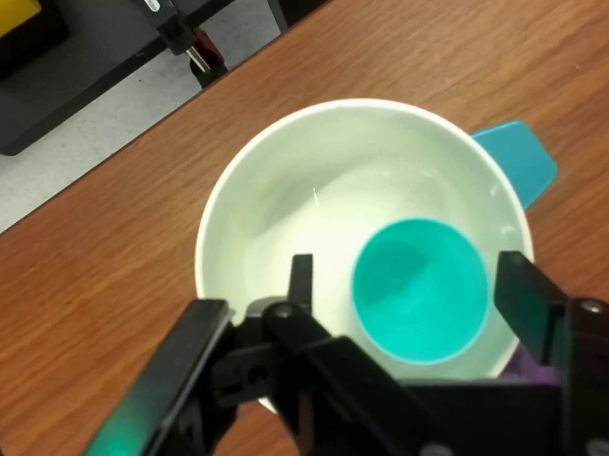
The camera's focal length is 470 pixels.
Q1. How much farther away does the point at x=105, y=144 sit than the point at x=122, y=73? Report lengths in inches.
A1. 29.5

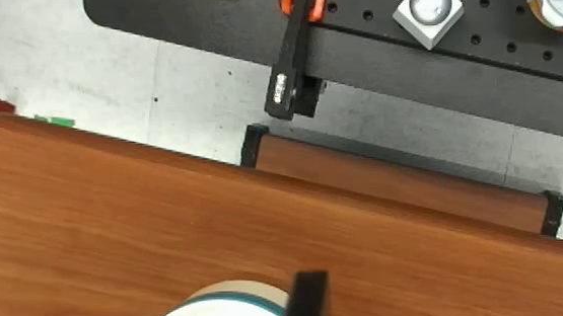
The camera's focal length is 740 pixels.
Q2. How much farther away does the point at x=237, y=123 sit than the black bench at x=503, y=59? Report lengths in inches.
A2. 32.5

